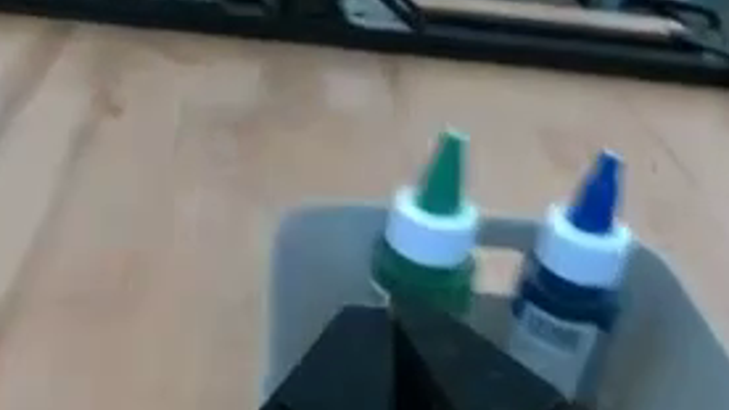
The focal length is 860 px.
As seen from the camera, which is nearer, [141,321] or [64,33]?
[141,321]

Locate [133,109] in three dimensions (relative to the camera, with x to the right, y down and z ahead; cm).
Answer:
(-14.5, -6.0, 52.6)

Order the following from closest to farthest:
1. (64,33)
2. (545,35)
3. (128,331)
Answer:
(128,331) < (64,33) < (545,35)

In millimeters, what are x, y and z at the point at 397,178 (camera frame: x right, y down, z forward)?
(18, -16, 499)

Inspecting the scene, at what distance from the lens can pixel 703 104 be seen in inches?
26.84

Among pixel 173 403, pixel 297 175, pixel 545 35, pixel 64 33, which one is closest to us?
pixel 173 403

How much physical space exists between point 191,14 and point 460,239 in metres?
0.441

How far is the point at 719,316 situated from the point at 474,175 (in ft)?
0.511

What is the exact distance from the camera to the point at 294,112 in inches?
21.93

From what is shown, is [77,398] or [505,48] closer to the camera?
[77,398]

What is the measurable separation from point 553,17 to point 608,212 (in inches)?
21.26

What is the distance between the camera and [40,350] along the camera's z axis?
1.086 ft

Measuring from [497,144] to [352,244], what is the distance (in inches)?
11.08

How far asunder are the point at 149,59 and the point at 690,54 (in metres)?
0.443

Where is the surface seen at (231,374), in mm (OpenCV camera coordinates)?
(-53, 66, 338)

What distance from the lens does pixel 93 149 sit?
0.475 metres

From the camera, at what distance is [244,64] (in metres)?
0.617

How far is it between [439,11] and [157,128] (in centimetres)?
31.2

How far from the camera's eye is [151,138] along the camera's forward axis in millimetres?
495

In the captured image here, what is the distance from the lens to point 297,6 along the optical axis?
0.657 meters

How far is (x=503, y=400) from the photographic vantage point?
77 mm

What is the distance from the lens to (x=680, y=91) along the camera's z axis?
69.8 centimetres

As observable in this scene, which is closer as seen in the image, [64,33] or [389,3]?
[64,33]
